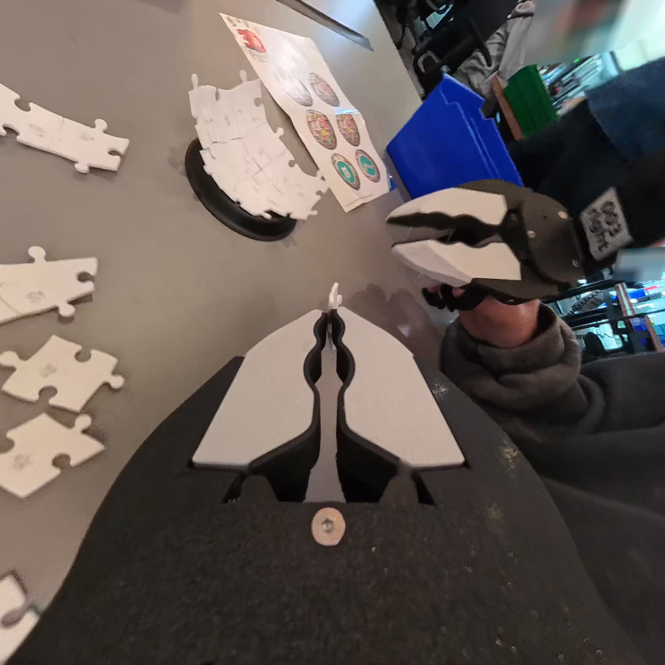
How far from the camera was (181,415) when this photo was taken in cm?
7.4

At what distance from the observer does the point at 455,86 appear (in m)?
0.358

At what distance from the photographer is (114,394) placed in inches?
5.33

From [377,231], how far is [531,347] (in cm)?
20.3

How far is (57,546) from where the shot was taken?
11.1 centimetres

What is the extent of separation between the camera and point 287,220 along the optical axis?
23.2 centimetres

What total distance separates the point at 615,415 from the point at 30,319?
0.476 m

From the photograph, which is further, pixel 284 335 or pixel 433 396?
pixel 284 335

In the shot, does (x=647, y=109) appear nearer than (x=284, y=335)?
No

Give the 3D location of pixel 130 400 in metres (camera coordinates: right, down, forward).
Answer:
(-0.100, 0.034, 0.139)

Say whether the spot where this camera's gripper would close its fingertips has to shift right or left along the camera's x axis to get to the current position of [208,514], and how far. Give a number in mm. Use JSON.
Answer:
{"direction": "left", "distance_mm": 21}

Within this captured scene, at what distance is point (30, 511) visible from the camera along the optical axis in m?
0.109

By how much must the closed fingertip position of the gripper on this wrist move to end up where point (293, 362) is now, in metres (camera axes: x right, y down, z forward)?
(-0.012, 0.020, -0.051)

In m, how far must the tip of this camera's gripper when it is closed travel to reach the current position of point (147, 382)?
0.102

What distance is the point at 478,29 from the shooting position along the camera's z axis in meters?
1.526

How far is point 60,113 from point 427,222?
0.732 ft

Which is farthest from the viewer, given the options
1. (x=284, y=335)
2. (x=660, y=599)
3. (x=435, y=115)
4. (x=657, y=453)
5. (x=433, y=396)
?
(x=435, y=115)

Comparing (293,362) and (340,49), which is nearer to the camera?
(293,362)

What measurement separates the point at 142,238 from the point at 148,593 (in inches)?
6.88

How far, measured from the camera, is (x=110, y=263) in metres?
0.149

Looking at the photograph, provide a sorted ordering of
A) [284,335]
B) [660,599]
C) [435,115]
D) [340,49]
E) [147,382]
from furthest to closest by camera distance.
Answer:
[340,49]
[435,115]
[660,599]
[147,382]
[284,335]

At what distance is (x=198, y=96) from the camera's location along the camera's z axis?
17.1 cm

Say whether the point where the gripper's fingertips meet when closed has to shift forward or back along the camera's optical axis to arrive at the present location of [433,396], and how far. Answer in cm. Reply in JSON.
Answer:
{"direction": "back", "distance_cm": 6.3}

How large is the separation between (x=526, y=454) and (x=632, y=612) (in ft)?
0.458

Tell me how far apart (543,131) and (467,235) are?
111.7cm

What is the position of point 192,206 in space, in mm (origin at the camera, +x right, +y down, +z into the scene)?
(-94, -85, 189)

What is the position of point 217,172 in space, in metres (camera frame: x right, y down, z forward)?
(-0.079, -0.110, 0.191)
